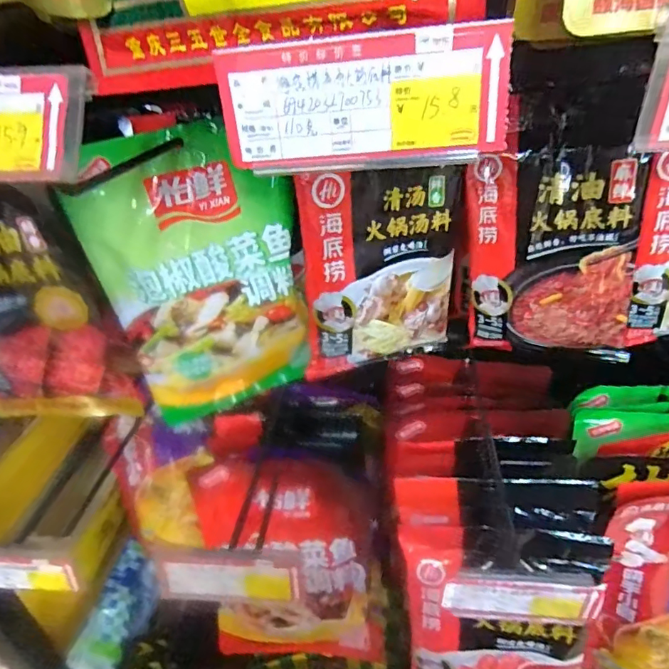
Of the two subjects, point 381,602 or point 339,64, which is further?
point 381,602

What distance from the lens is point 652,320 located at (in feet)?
1.519

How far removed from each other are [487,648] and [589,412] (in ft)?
0.775

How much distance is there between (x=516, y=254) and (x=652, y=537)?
0.265 meters

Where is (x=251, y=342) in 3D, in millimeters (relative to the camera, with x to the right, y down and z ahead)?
(-75, 7, 442)

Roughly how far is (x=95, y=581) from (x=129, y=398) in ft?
1.119

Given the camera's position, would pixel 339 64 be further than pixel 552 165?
No

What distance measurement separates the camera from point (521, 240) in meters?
0.431

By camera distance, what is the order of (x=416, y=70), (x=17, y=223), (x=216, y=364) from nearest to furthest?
(x=416, y=70)
(x=17, y=223)
(x=216, y=364)

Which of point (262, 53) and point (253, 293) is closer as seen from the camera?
point (262, 53)

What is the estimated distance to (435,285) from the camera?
0.454 metres

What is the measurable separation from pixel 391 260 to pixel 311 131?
0.865 feet

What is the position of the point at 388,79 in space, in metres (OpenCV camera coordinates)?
(0.018, -0.085, 0.163)

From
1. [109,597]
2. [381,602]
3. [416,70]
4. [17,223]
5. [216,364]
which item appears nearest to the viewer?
[416,70]

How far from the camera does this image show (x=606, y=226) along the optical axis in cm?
40.7

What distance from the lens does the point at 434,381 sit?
1.788ft

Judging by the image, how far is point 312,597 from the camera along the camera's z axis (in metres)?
0.497

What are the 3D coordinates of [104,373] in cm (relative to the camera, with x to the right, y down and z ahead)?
(-18.8, 3.2, 40.0)

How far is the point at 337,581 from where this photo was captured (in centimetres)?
49.0

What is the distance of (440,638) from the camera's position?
42.3cm

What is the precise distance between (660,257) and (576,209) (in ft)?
0.303

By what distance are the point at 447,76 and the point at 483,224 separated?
290 millimetres

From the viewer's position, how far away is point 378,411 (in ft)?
1.695
